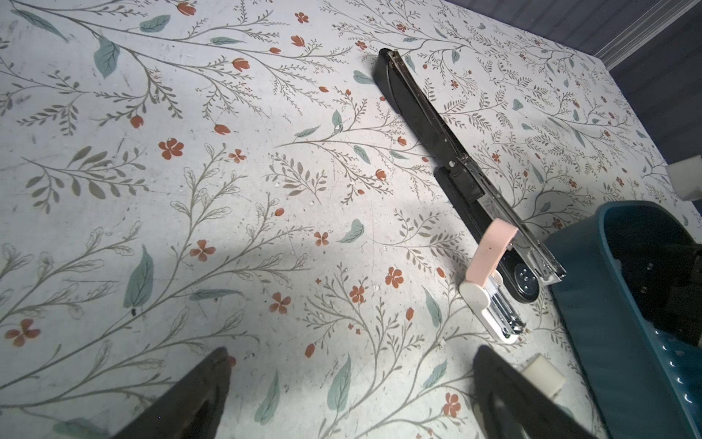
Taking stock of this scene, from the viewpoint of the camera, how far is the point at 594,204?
0.349 metres

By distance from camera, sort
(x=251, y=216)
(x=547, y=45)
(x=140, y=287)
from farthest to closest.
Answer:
(x=547, y=45) > (x=251, y=216) > (x=140, y=287)

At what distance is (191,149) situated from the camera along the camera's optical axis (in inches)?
7.51

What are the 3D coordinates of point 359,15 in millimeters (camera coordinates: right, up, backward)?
(11, 253, -327)

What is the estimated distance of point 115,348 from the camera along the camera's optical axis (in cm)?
13.7

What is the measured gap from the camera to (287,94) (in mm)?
240

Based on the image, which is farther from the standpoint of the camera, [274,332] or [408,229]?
[408,229]

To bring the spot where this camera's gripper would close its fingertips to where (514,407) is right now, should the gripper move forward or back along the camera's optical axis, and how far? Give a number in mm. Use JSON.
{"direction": "back", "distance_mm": 22}

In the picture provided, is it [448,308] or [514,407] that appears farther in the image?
[448,308]

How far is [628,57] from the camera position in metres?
0.593

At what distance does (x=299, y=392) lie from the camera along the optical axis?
15.8cm

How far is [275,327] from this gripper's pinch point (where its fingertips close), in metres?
0.090

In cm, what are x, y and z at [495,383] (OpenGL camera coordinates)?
(4.7, -5.0, -8.1)

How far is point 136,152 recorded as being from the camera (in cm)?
17.7

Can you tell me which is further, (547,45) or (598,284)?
(547,45)

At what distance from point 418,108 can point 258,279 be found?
0.713 feet

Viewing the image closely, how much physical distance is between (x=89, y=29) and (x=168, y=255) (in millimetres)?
192

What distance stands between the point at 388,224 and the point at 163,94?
0.212 metres

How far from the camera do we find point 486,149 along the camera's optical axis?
0.314 metres

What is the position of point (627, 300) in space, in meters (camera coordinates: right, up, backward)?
(0.220, -0.061, -0.196)

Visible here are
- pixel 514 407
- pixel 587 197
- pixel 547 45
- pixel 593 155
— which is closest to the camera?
pixel 514 407

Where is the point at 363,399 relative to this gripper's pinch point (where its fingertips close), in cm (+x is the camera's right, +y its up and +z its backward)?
(0.9, -6.4, -7.4)

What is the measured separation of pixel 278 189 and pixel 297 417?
0.488 ft

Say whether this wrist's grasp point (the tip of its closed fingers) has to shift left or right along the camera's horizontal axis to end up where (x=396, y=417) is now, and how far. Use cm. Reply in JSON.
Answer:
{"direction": "right", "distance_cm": 3.2}

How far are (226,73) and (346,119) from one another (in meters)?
0.117

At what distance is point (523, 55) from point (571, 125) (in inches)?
5.86

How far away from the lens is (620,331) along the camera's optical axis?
8.02 inches
